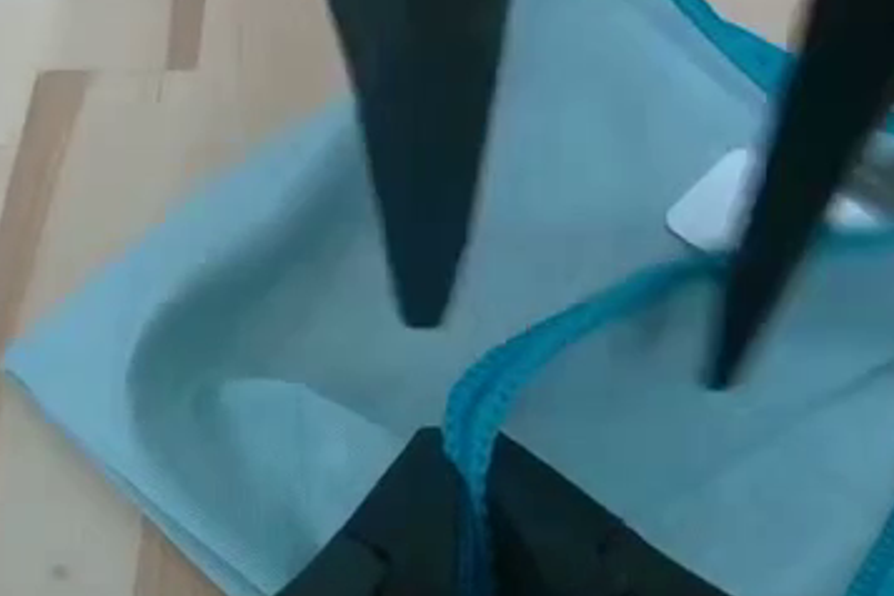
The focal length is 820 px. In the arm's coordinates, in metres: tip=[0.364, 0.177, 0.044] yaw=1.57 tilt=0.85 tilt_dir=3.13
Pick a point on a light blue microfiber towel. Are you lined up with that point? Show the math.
Light blue microfiber towel: pixel (229, 371)
Spot straight below the gripper: (417, 554)
Error right in the picture: about -0.041 m
Error up in the picture: about 0.040 m
Picture right, in the arm's axes = (cos(yaw), sin(yaw)) = (cos(1.57), sin(1.57)) = (0.001, 1.000)
Picture up, in the arm's axes = (-sin(yaw), cos(yaw)) = (-1.000, 0.001)
Move = error right * picture right + error up * picture up = -0.041 * (0.001, 1.000) + 0.040 * (-1.000, 0.001) = (-0.040, -0.041) m
New position = tip + move = (0.364, 0.177) + (-0.040, -0.041) = (0.324, 0.136) m
Distance to move = sqrt((-0.040)^2 + (-0.041)^2) = 0.057 m
Lined up (within 0.02 m)? 0.057 >= 0.02, so no
